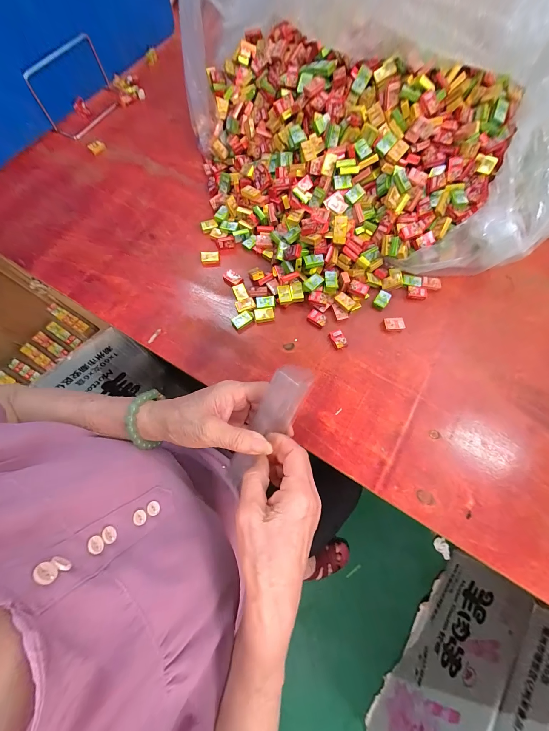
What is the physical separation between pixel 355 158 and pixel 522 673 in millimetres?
936

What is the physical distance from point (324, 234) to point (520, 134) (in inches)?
9.77

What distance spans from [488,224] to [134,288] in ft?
1.516

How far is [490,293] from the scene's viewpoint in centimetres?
39.3

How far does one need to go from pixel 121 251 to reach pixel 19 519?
36.9cm

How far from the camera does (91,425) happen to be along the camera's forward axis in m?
0.283

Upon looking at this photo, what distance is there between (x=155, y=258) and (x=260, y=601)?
42.8 cm

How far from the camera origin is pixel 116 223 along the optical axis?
1.433 ft

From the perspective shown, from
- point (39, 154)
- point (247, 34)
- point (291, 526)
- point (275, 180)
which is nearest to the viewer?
point (291, 526)

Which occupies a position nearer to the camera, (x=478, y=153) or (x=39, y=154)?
(x=478, y=153)

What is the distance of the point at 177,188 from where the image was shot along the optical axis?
469 mm

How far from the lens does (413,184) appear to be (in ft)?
1.190

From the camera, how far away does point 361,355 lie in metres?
0.360

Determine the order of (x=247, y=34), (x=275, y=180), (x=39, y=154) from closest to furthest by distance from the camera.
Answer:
(x=275, y=180) → (x=247, y=34) → (x=39, y=154)

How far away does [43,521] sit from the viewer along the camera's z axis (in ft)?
0.582

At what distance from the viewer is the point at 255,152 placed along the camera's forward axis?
428 mm

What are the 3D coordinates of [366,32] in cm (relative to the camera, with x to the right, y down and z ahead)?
(12.5, -45.1, 37.1)

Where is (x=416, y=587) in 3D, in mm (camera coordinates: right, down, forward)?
(418, 654, 805)

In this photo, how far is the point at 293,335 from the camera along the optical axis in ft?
1.199

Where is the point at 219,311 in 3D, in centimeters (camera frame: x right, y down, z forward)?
(-7.5, -7.4, 37.5)

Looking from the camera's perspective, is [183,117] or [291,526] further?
[183,117]

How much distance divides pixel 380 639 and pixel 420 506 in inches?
31.71
